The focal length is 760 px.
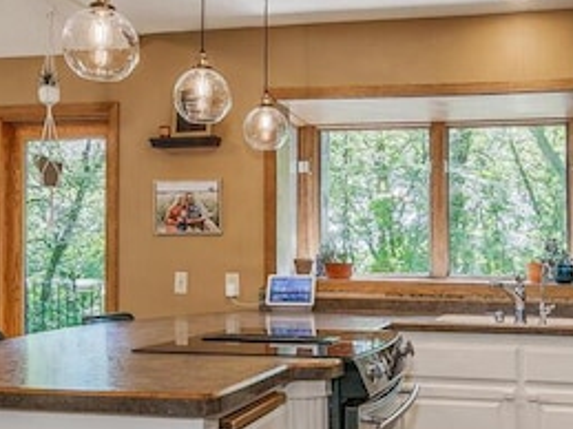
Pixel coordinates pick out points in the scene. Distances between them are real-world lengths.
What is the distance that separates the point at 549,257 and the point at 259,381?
2630 mm

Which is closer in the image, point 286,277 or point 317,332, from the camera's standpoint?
point 317,332

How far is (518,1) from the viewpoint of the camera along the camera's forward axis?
11.8 ft

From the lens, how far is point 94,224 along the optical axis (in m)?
4.65

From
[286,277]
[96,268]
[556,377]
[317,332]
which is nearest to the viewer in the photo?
[317,332]

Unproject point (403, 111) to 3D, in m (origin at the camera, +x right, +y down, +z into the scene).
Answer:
(0.64, -0.55, 4.14)

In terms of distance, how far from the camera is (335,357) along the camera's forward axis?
6.23ft

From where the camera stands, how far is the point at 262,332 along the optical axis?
8.48ft

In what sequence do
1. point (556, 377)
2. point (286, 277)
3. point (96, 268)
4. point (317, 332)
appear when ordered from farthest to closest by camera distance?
point (96, 268)
point (286, 277)
point (556, 377)
point (317, 332)

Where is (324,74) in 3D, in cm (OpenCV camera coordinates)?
(20, -72, 400)

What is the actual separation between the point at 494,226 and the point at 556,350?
1132 millimetres

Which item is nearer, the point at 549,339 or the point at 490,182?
the point at 549,339

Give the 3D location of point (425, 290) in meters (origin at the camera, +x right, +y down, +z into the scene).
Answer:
(0.74, 0.41, 3.93)

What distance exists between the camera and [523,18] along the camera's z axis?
3724 mm

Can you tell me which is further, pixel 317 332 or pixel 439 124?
pixel 439 124

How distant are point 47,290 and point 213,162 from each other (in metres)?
1.39

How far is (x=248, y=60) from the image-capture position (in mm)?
4125

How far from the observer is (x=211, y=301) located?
4118mm

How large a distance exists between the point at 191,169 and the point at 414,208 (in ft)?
4.10

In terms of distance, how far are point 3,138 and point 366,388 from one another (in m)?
3.53

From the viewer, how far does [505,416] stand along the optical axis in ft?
10.1

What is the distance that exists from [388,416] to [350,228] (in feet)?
7.38

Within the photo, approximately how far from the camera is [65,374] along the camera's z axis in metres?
1.64
